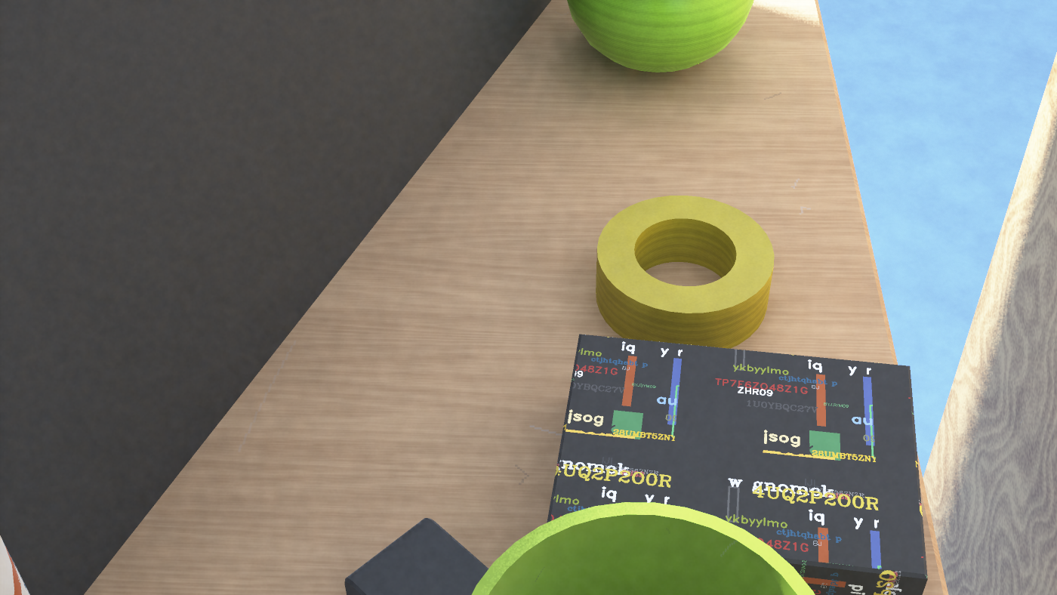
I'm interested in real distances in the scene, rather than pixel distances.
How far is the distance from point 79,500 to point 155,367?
39 mm

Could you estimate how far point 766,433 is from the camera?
34.1cm

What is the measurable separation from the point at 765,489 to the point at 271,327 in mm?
161

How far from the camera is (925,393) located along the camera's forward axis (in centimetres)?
152.1

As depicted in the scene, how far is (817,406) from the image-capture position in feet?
1.140

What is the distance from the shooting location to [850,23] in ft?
6.883

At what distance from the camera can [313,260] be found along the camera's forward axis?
41.2 cm

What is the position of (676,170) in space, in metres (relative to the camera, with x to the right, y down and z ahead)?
(0.054, -0.046, 0.467)

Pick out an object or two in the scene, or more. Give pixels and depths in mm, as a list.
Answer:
- box [755,452]: 336 mm

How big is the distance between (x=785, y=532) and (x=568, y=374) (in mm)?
99

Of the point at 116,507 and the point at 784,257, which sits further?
the point at 784,257

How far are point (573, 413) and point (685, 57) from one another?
189mm

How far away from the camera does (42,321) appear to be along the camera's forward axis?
0.971 ft

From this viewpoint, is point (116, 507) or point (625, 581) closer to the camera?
point (625, 581)

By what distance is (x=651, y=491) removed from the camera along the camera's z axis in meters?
0.328

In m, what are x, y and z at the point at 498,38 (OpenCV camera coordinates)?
(-0.012, -0.102, 0.508)

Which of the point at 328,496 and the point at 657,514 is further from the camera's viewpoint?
the point at 328,496

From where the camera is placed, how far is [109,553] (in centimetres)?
34.8
